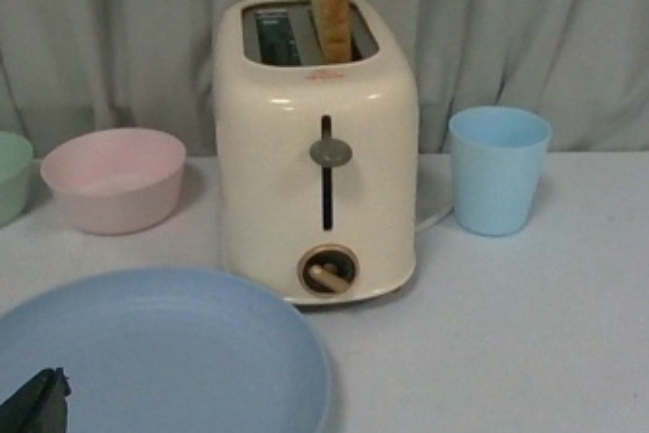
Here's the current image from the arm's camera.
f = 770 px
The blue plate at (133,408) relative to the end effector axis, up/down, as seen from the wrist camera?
26.0 centimetres down
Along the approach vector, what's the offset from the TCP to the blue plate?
approx. 25.1 centimetres
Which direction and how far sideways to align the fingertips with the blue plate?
9.8 centimetres left
